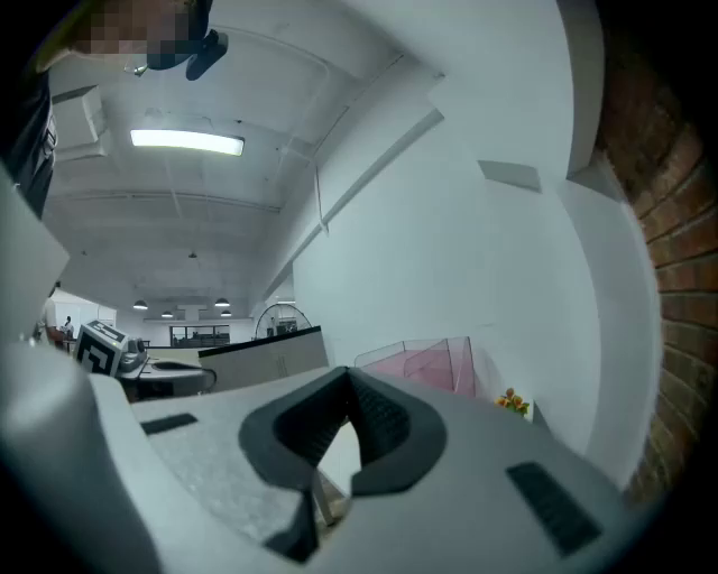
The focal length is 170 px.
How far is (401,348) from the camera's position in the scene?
0.760 meters

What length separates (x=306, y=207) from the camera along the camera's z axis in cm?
183.9

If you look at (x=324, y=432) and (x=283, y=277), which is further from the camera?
(x=283, y=277)

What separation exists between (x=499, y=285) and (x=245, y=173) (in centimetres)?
298.7

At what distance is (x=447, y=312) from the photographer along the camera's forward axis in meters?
0.678

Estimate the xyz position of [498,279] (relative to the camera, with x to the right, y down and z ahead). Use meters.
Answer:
(0.537, -0.024, 0.516)

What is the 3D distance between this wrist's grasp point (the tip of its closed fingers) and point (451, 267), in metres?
0.717

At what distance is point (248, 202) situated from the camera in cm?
247.1

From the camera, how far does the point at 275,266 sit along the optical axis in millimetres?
2886

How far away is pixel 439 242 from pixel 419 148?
1.913 ft

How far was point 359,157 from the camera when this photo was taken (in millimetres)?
1079

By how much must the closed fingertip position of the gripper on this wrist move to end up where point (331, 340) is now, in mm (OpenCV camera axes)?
(-186, 418, 1322)

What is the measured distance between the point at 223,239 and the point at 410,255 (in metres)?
4.153

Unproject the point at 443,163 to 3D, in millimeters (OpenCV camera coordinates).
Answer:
(441, -604, 666)

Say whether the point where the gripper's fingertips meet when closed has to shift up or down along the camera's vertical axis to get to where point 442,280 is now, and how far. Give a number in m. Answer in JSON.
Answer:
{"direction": "up", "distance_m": 0.077}

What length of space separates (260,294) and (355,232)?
3.877 m

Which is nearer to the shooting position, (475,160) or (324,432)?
(324,432)

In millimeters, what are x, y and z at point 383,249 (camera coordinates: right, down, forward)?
(175, -220, 988)

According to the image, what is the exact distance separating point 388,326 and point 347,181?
1.106 meters

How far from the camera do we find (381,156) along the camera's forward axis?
91.0 centimetres

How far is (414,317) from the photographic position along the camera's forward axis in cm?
80.9

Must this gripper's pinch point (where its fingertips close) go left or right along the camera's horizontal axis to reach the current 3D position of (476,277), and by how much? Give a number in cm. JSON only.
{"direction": "right", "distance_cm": 49.1}

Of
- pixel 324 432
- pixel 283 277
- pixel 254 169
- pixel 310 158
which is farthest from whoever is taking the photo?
pixel 283 277

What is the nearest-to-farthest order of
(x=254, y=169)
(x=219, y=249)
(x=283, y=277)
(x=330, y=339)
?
(x=330, y=339) < (x=254, y=169) < (x=283, y=277) < (x=219, y=249)

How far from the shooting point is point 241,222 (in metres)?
2.927

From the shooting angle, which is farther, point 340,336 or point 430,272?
point 340,336

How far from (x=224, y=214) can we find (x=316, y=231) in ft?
7.732
